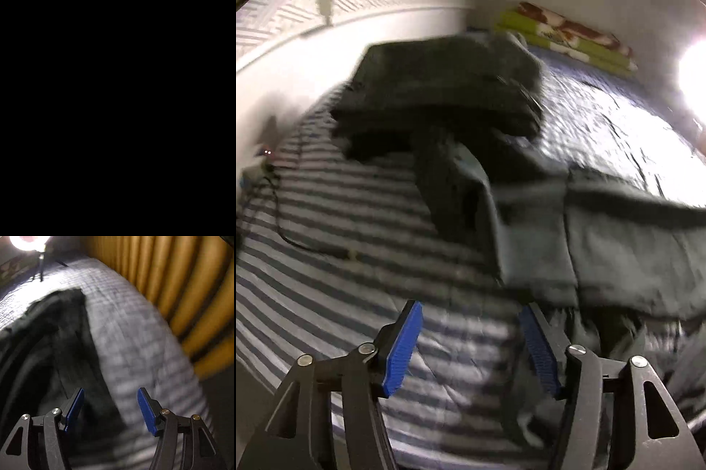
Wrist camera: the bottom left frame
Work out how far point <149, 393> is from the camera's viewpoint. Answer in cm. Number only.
15.9
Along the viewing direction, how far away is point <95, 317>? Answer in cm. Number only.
22.5
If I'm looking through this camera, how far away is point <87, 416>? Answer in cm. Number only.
12.5
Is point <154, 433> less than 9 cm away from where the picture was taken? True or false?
true
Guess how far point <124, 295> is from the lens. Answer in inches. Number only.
10.4
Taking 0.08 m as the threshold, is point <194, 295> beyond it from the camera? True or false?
true
